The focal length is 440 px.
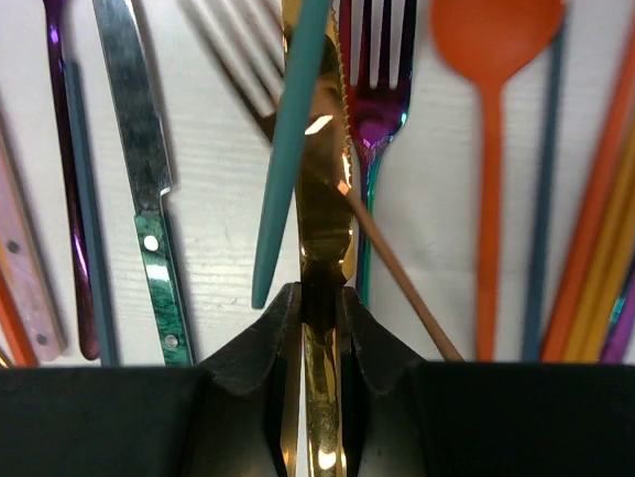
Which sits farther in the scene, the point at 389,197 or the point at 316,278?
the point at 389,197

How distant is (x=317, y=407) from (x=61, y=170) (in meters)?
0.140

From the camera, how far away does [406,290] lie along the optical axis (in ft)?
0.576

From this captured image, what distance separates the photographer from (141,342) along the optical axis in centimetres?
20.2

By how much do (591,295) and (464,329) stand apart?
0.049 meters

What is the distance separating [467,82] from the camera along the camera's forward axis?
0.150 m

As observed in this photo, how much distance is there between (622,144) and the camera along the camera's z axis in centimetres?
14.8

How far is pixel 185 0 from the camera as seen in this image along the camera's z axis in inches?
5.97

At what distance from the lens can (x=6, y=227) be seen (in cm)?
18.7

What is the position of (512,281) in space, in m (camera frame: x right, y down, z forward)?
(0.077, 0.017, 0.171)

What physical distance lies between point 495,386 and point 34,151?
0.200m

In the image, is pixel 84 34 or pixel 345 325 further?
pixel 84 34

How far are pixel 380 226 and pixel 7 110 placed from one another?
157 mm

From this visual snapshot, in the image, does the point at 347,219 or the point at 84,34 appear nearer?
the point at 347,219

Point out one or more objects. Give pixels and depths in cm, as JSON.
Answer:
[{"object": "iridescent fork", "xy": [380, 110], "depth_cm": 15.4}, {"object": "teal handle", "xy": [289, 137], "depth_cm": 13.1}, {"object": "orange spoon", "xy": [493, 38], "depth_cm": 13.9}, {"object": "gold knife", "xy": [323, 181], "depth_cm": 13.3}]

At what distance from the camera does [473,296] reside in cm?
17.6

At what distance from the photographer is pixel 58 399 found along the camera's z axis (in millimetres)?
32

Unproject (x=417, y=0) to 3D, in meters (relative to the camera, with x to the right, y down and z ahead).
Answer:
(0.034, -0.079, 0.143)
